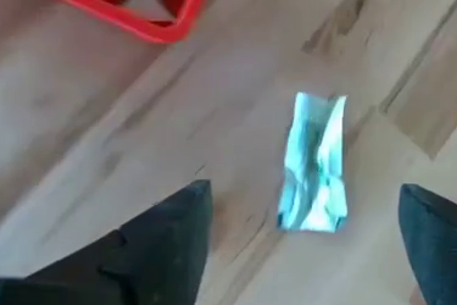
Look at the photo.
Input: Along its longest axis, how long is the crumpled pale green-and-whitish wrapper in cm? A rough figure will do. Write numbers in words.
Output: Six centimetres
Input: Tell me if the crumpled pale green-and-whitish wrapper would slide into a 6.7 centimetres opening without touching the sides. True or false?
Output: True
